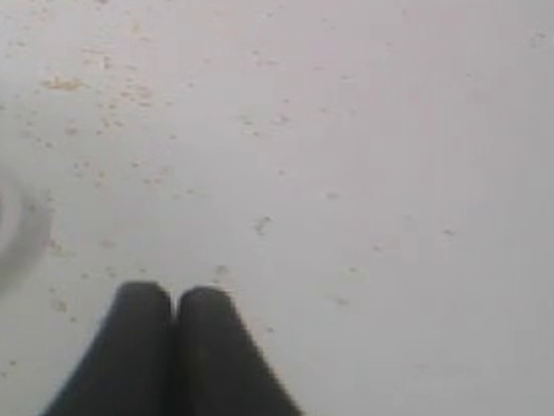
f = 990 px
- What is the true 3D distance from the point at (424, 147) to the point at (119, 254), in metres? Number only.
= 0.122
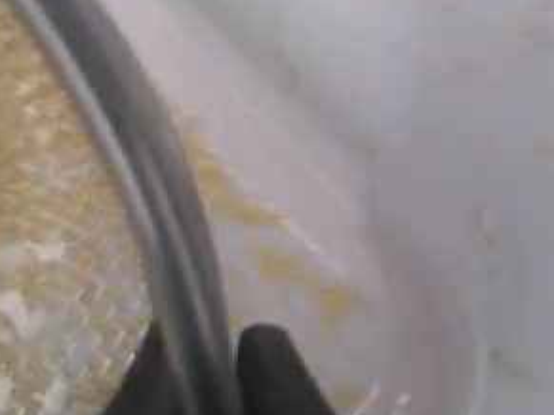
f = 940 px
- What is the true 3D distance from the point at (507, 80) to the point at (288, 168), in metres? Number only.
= 0.044
